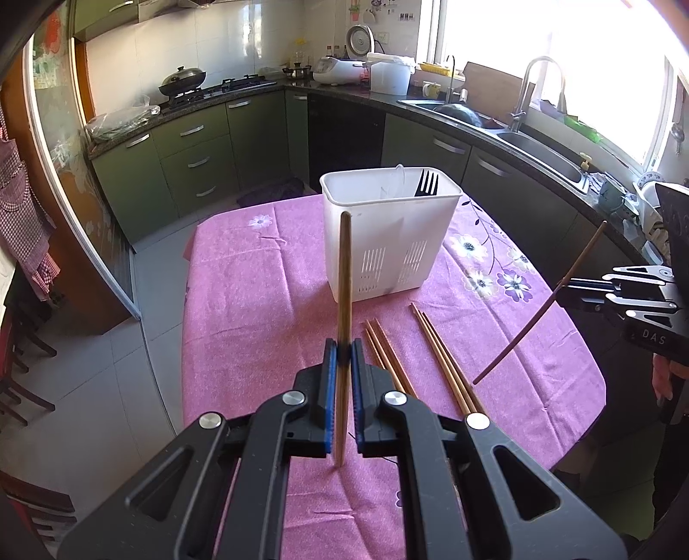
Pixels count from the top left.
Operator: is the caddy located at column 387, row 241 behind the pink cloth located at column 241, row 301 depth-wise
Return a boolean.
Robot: false
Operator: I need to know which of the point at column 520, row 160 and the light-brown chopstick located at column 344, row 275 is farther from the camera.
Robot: point at column 520, row 160
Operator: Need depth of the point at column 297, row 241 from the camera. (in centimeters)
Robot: 42.1
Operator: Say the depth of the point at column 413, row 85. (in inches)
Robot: 45.1
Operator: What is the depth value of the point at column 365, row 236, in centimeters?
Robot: 25.6
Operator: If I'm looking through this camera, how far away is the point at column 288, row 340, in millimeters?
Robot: 308
